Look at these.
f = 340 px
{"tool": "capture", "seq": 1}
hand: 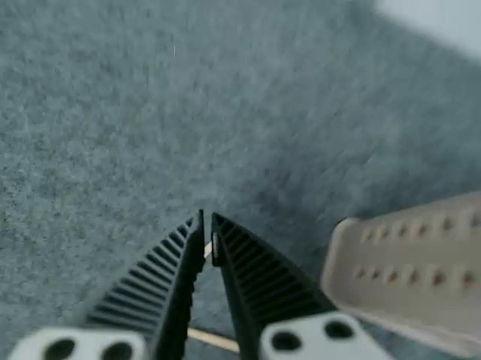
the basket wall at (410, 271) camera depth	7.0 inches
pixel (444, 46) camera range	14.1 inches
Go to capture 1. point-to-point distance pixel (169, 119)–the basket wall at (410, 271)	7.7 inches
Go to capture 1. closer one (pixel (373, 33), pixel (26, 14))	Pixel (26, 14)
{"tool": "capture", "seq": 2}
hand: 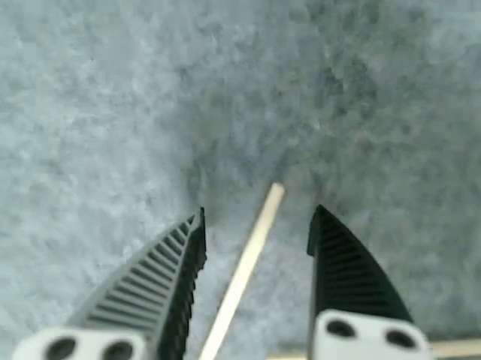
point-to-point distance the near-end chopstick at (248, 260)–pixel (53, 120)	3.3 inches
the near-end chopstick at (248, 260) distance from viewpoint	5.0 inches
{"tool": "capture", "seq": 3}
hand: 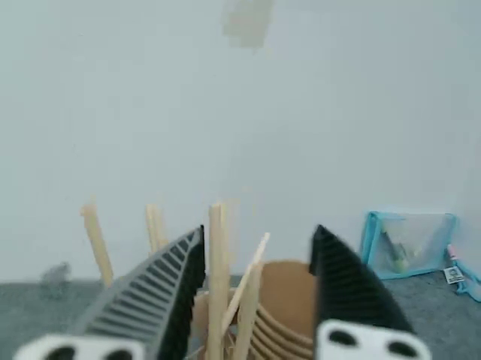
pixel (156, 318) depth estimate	3.2 inches
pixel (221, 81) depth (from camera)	15.3 inches
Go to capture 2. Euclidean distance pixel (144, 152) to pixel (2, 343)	4.3 inches
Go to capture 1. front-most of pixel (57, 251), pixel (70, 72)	Pixel (57, 251)
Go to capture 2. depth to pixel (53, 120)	4.5 inches
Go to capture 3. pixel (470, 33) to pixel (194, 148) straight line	15.7 inches
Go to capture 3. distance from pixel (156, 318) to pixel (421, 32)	19.2 inches
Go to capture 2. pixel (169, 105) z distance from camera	4.4 inches
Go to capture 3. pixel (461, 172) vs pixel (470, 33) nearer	Pixel (470, 33)
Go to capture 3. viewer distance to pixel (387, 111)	18.5 inches
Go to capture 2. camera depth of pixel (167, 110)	4.4 inches
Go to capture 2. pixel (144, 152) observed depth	4.6 inches
